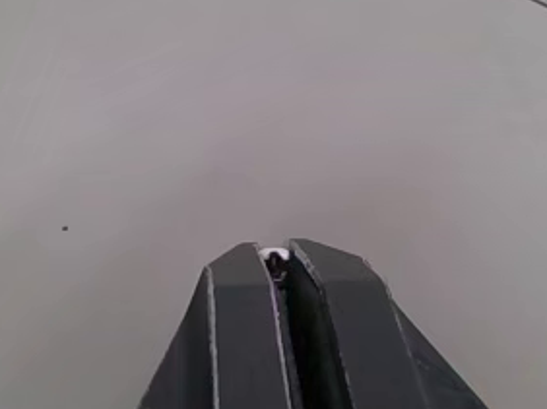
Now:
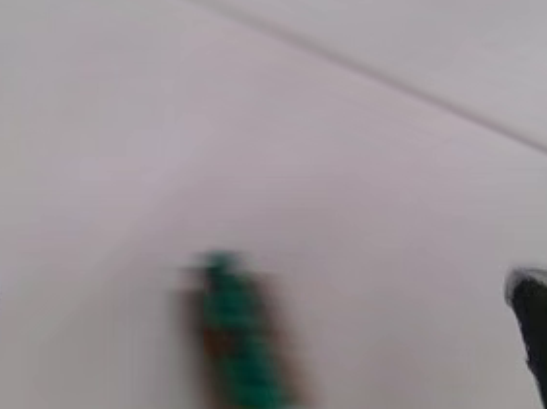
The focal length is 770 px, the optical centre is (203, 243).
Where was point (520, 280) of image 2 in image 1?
on the gripper
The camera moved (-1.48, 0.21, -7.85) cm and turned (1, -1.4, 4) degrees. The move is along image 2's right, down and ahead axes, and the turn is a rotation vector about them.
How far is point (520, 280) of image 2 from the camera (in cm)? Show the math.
Same point in image 1: it moves with the camera, so can't triangulate
Depth by eye ≈ 10.0 cm
